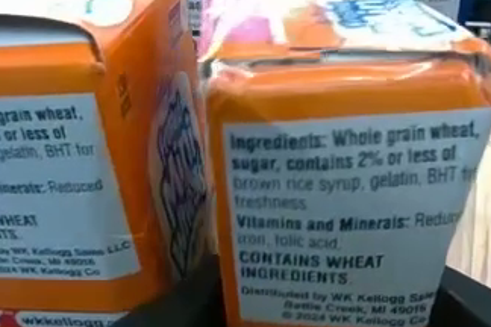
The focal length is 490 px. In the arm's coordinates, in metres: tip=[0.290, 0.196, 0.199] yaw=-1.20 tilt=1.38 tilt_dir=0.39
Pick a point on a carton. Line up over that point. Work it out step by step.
Carton: at (23, 97)
Where the gripper would land: (325, 278)
Offset right in the image ≈ -0.045 m
Offset up in the image ≈ -0.014 m (measured parallel to the ground, though from here the point appears above the landing spot)
Image right, in the arm's axes = (cos(yaw), sin(yaw)) = (cos(-1.20), sin(-1.20)) = (0.362, -0.932)
Image up, in the arm's axes = (-sin(yaw), cos(yaw)) = (0.932, 0.362)
Move = offset right × image right + offset up × image up = -0.045 × (0.362, -0.932) + (-0.014) × (0.932, 0.362) = (-0.029, 0.037) m
Goal = tip + move = (0.290, 0.196) + (-0.029, 0.037) = (0.261, 0.233) m
Distance to move = √((-0.029)² + 0.037²) = 0.047 m
Lined up before moving (within 0.02 m)? 0.047 ≥ 0.02, so no
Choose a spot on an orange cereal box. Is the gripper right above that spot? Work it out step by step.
Orange cereal box: at (353, 85)
Where the gripper would land: (325, 278)
Offset right in the image ≈ 0.004 m
Offset up in the image ≈ -0.026 m (measured parallel to the ground, though from here the point appears above the landing spot)
Image right, in the arm's axes = (cos(yaw), sin(yaw)) = (cos(-1.20), sin(-1.20)) = (0.362, -0.932)
Image up, in the arm's axes = (-sin(yaw), cos(yaw)) = (0.932, 0.362)
Move = offset right × image right + offset up × image up = 0.004 × (0.362, -0.932) + (-0.026) × (0.932, 0.362) = (-0.023, -0.013) m
Goal = tip + move = (0.290, 0.196) + (-0.023, -0.013) = (0.267, 0.183) m
Distance to move = √((-0.023)² + (-0.013)²) = 0.026 m
Lined up (within 0.02 m)? 0.026 ≥ 0.02, so no
